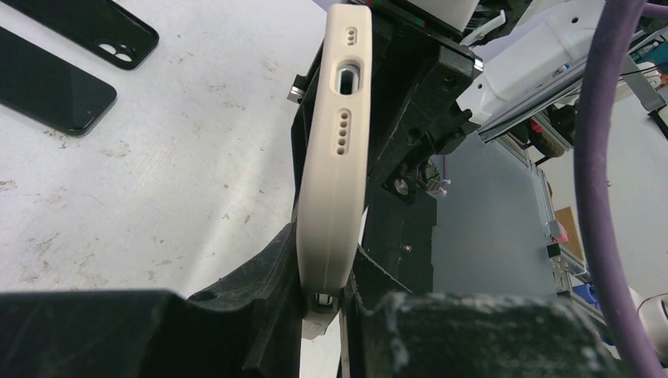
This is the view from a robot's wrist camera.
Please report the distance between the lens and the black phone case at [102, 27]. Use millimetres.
~378 mm
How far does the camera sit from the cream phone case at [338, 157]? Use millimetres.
~76 mm
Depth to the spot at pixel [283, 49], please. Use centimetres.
~55.7 cm
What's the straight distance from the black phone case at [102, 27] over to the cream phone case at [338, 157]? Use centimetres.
~43.6 cm
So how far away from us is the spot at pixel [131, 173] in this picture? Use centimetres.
~33.4 cm
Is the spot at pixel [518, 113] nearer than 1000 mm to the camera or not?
yes
